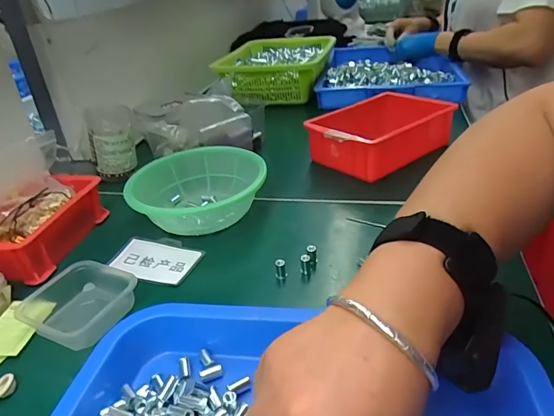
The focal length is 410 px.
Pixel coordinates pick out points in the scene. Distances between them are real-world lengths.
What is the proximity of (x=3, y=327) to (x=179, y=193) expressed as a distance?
25.2 cm

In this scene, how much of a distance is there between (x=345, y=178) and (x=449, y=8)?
796 mm

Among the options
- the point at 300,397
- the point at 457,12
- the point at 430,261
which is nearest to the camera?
the point at 300,397

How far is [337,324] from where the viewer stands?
0.685ft

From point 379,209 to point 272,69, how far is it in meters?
0.471

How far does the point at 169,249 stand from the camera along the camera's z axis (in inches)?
17.93

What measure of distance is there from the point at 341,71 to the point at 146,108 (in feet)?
1.395

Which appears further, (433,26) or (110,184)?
(433,26)

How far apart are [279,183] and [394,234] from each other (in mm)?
549

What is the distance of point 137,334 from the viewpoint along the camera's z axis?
0.320 meters

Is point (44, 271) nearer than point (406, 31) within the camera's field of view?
Yes

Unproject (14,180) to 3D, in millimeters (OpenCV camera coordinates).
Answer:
(-303, -32, 478)

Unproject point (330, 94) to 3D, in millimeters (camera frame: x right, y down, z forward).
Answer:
(108, -228, 835)

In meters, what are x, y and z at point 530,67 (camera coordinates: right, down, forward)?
(0.532, -0.295, 0.872)

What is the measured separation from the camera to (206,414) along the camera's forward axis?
27.5cm

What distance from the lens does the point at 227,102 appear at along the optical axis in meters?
0.646

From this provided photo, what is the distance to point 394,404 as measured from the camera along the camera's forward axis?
189 millimetres

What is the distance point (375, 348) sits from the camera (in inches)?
7.71

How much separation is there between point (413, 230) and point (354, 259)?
18.7 cm

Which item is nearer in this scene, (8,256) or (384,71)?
(8,256)

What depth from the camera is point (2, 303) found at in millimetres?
391

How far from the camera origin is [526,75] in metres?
0.885

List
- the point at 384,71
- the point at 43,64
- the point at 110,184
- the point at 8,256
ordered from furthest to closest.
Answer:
the point at 384,71 > the point at 110,184 > the point at 43,64 > the point at 8,256
